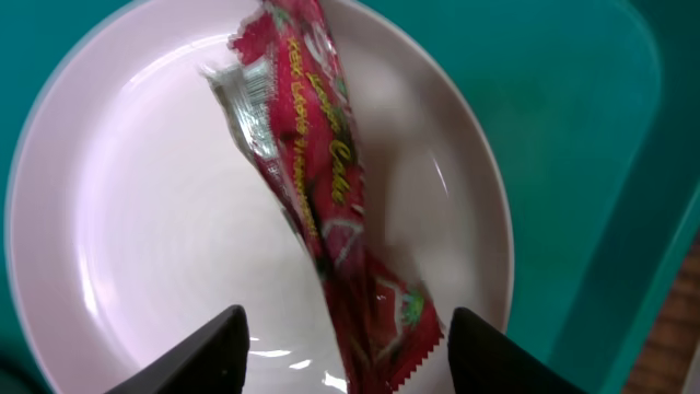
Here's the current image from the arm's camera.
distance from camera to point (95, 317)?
15.1 cm
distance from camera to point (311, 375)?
14.2 cm
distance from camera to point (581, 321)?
12.3 cm
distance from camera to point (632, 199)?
11.9 cm
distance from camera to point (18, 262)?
14.0 cm
